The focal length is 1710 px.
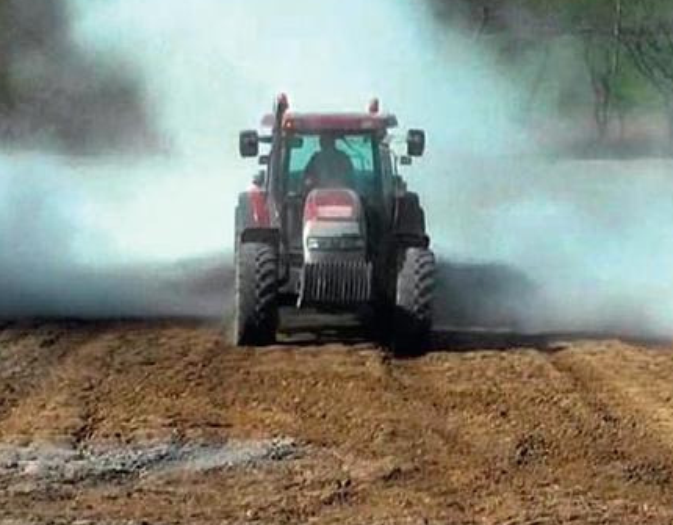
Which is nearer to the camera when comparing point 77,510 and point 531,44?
point 77,510

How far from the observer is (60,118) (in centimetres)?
4192

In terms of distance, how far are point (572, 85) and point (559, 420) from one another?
40969 mm

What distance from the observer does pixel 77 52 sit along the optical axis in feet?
125

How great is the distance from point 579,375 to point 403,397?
1.84 meters

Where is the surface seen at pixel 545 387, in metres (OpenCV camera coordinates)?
(1.60, 0.96, 13.08)

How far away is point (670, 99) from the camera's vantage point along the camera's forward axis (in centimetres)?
5217

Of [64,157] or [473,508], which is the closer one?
[473,508]

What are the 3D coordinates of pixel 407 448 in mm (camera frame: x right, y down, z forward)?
(449, 1175, 10799)

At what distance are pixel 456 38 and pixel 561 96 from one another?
910 centimetres

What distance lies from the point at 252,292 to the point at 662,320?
180 inches

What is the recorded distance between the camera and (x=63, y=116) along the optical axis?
41729 mm

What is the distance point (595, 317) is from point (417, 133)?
2692mm

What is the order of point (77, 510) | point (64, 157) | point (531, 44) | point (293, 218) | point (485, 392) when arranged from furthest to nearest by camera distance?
point (531, 44) > point (64, 157) > point (293, 218) > point (485, 392) > point (77, 510)

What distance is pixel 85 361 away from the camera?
558 inches

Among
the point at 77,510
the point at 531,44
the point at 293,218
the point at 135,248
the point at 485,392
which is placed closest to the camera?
the point at 77,510

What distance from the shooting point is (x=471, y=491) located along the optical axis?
965 cm

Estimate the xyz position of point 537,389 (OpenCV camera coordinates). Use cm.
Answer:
(153, 96, 1300)

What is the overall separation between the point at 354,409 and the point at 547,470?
2.21m

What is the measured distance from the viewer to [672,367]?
46.8 feet

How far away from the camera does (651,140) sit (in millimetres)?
50312

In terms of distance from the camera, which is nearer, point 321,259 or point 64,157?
point 321,259

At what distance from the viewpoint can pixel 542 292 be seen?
1827cm
